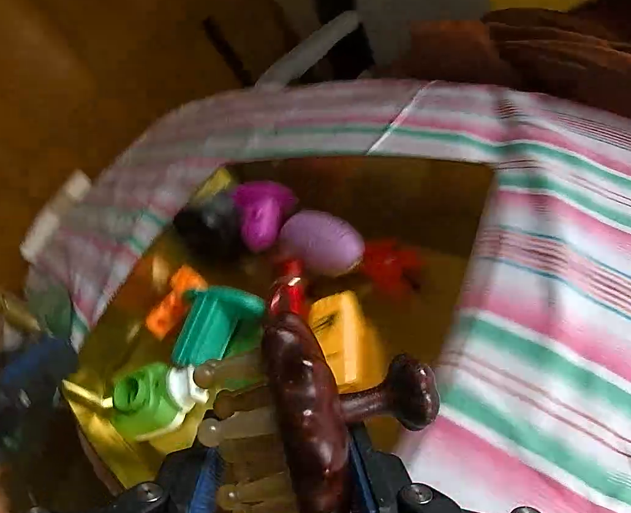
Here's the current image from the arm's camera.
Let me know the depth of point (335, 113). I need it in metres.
0.462 m
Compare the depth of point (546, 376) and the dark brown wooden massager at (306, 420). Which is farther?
Point (546, 376)
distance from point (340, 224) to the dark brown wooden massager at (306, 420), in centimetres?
20.6 cm
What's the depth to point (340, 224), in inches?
10.9 in
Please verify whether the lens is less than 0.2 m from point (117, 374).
No
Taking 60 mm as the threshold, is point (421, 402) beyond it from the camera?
Yes
